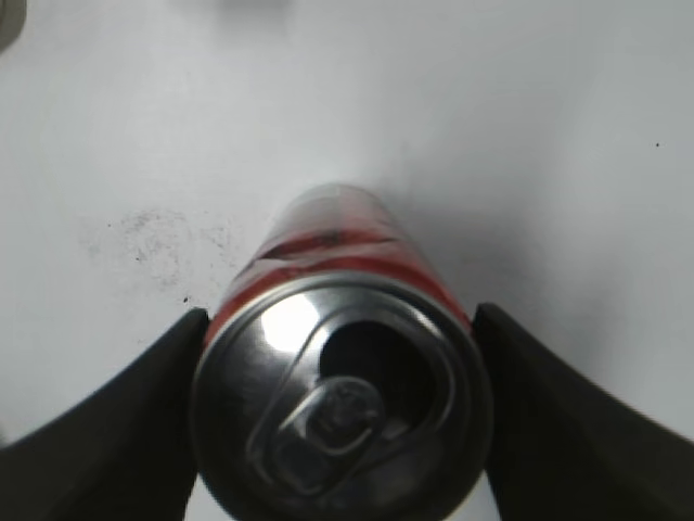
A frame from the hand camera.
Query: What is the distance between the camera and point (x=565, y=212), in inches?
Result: about 9.2 in
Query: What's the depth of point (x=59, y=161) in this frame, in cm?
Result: about 21.7 cm
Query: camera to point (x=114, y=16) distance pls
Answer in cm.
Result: about 20.8 cm
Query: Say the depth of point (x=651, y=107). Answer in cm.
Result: about 22.7 cm
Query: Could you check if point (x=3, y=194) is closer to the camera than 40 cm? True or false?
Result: true
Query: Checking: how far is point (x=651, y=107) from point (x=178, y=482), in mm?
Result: about 229 mm
